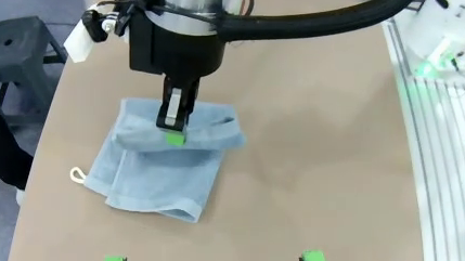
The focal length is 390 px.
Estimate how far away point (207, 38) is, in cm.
32.8
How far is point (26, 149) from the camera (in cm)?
160.0
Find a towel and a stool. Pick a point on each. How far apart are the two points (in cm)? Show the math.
Towel: at (153, 168), depth: about 57.0 cm
Stool: at (15, 44), depth: about 133.1 cm
Gap across the image: about 82.2 cm
Depth gap = 133.1 - 57.0 = 76.1 cm
Distance = sqrt(gap across the image^2 + depth gap^2) = sqrt(82.2^2 + 76.1^2) = 112.0 cm
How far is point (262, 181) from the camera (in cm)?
56.5
